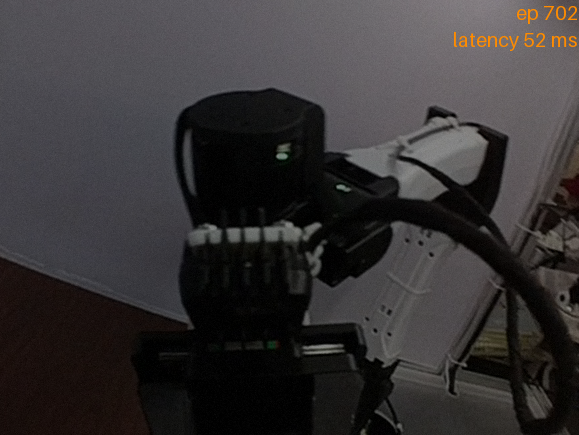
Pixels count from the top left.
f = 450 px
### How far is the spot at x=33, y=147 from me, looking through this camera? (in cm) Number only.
69.9

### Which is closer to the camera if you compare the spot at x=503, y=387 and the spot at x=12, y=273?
spot at x=12, y=273

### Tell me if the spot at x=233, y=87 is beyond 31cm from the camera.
yes

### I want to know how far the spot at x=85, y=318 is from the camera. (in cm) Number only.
64.4

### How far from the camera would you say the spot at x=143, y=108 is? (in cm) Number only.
67.8

